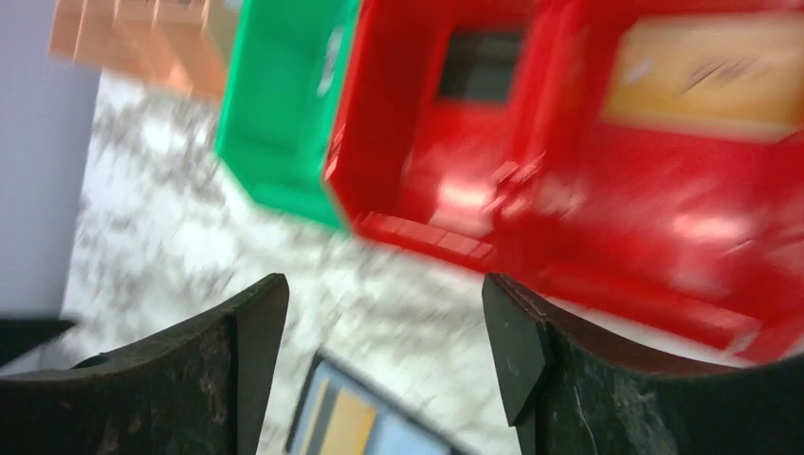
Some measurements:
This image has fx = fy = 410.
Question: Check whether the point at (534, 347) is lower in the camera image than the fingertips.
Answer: Yes

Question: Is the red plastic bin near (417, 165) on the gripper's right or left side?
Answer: Right

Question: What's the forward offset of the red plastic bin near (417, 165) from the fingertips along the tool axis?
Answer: 15.3 cm

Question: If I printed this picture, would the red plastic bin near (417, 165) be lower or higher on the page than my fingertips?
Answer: Higher

